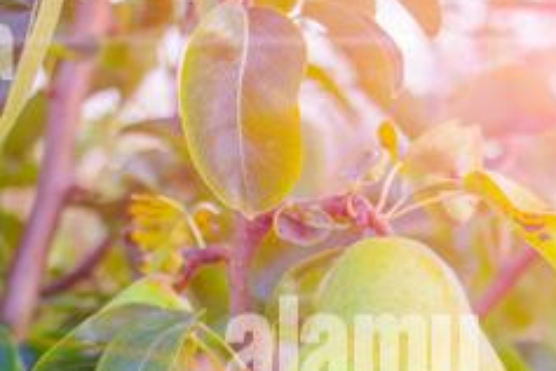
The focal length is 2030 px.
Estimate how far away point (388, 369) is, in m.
0.588
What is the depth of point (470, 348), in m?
0.601
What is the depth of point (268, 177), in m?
0.590
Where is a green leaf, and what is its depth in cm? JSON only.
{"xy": [245, 104], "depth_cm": 59.3}
